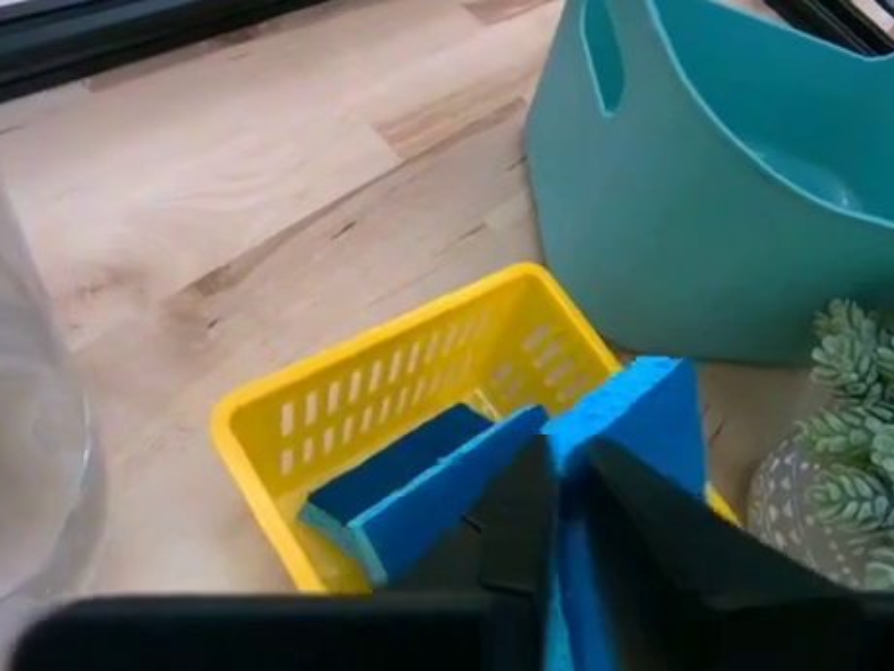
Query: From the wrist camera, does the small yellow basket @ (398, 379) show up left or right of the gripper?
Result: Pretty sure it's left.
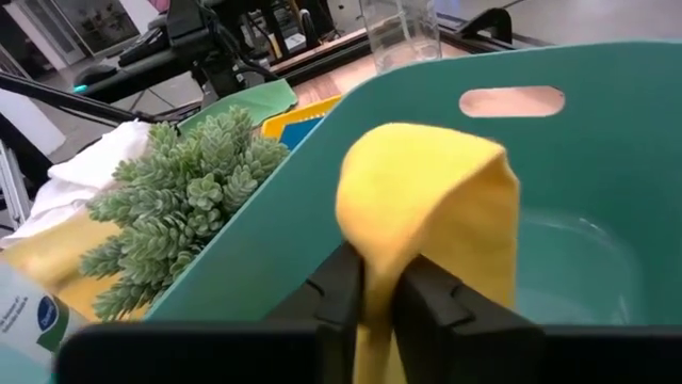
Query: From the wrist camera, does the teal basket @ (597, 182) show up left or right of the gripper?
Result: Pretty sure it's right.
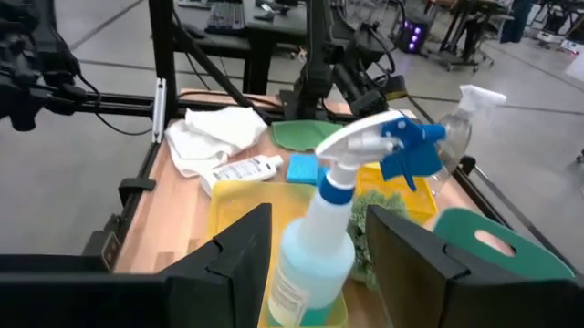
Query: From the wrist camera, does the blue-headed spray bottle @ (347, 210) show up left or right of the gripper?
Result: Pretty sure it's right.
